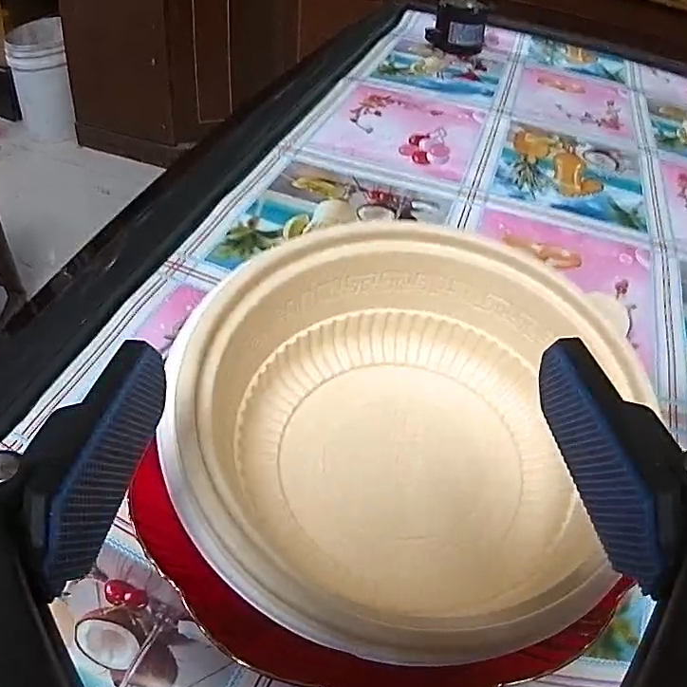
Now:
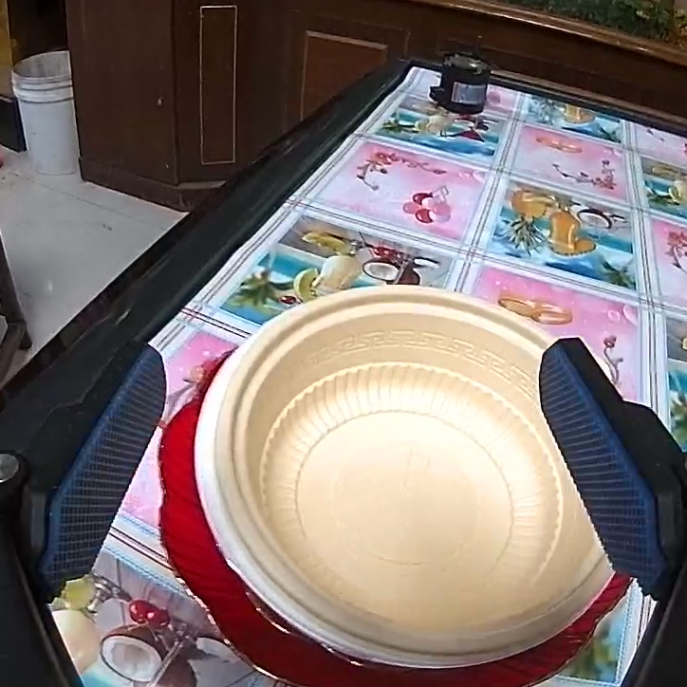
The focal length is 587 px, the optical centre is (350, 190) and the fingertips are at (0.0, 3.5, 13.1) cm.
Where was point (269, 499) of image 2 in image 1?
[246, 466]
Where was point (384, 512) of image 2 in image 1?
[378, 478]
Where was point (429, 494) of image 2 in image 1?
[429, 456]
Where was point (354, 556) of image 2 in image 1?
[344, 530]
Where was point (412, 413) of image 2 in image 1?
[408, 365]
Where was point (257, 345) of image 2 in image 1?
[227, 291]
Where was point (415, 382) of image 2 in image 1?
[410, 331]
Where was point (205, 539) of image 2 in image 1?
[168, 510]
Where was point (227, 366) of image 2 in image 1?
[193, 315]
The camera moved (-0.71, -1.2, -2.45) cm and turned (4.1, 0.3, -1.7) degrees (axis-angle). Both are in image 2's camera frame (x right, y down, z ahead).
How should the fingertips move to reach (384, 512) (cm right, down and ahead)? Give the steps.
Match in image 1: (378, 478)
Lens distortion: too large to triangulate
Depth by eye ~ 17.4 cm
Right of the camera ~ 1.1 cm
Down from the camera ~ 10.8 cm
Offset = (right, down, depth) - fingertips = (1.1, 10.8, 17.4) - (0.0, 3.5, 13.1) = (1.1, 7.3, 4.3) cm
Between the fingers? no
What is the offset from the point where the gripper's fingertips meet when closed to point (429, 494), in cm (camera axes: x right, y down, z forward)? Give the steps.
Match in image 1: (429, 456)
Lens distortion: too large to triangulate
Depth by eye ~ 18.2 cm
Right of the camera ~ 2.7 cm
Down from the camera ~ 10.6 cm
Offset = (right, down, depth) - fingertips = (2.7, 10.6, 18.2) - (0.0, 3.5, 13.1) = (2.7, 7.1, 5.1) cm
Between the fingers? no
